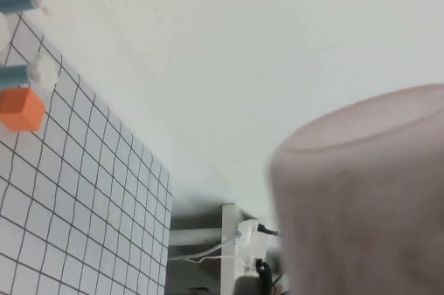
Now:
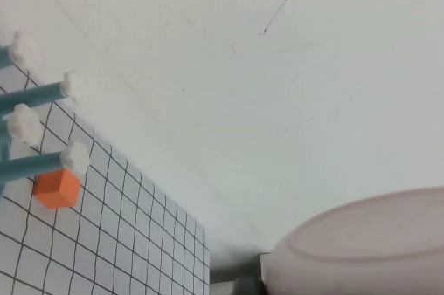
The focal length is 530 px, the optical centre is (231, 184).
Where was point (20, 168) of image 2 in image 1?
out of view
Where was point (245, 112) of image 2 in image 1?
[222, 51]
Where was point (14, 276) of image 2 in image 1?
out of view
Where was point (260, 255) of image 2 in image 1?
[222, 205]
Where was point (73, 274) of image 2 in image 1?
[32, 202]
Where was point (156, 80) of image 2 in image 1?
[133, 7]
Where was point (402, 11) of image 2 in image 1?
out of view
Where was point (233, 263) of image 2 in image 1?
[195, 212]
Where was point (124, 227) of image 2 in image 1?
[88, 161]
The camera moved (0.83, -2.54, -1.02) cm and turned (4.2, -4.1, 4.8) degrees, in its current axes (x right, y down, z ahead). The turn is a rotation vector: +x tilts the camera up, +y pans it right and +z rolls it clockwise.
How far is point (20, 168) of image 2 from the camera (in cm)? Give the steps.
In image 1: out of view, so can't triangulate
Estimated depth: about 51.0 cm
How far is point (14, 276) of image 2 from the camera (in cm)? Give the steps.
In image 1: out of view, so can't triangulate
Estimated depth: about 56.9 cm
